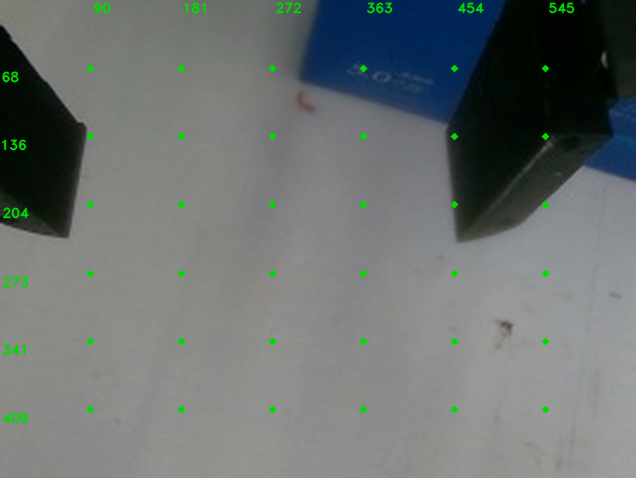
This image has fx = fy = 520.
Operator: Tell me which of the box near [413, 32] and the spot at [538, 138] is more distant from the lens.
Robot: The box near [413, 32]
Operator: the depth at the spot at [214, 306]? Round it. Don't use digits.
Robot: Twenty-two centimetres
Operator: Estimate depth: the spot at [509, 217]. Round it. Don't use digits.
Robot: Nine centimetres
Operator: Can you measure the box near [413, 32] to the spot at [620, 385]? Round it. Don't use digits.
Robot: Nineteen centimetres
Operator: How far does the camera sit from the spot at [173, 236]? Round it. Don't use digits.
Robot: Twenty-two centimetres
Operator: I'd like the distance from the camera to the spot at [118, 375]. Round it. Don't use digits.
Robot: Twenty-one centimetres
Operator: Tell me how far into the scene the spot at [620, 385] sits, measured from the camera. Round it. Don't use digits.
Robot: Twenty-four centimetres
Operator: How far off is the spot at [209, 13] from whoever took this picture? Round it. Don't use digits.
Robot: Twenty-three centimetres
